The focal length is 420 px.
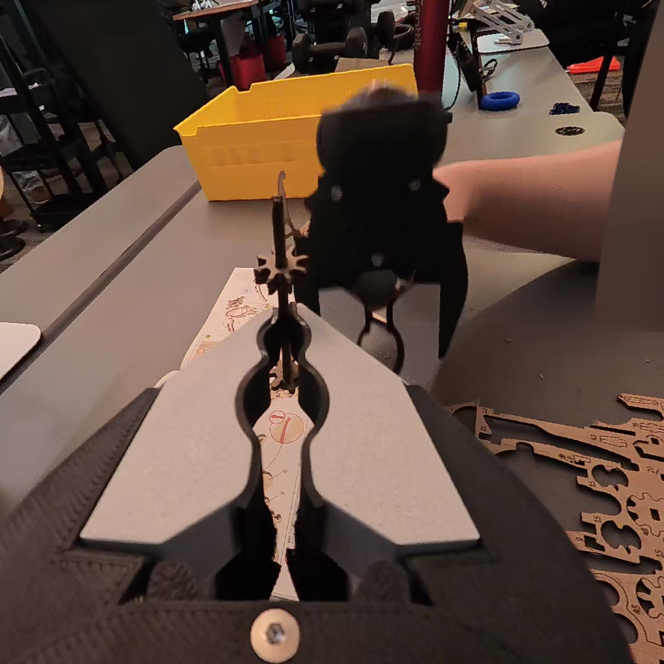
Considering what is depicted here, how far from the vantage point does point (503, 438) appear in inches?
10.24

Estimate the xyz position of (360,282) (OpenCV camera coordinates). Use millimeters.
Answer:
(15, -28, 249)

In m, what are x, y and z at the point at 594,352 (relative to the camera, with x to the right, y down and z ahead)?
(0.182, 0.016, 0.316)

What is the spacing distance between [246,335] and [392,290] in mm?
148

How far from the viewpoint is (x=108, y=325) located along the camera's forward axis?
1.278 ft

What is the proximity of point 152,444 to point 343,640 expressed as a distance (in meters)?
0.05

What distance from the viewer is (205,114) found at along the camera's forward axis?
592 millimetres

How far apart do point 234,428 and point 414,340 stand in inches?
6.39

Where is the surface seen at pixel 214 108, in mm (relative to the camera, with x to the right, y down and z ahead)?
(-178, -330, 614)

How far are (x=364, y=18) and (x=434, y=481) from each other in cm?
125.9

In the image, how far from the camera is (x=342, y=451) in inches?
3.12

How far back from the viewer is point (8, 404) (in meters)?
0.32

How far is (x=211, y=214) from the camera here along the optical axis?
55.6cm

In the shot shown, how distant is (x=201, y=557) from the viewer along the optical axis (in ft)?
0.21

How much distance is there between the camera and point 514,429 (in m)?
0.27

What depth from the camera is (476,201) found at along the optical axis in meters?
0.31

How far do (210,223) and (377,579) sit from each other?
0.54 meters
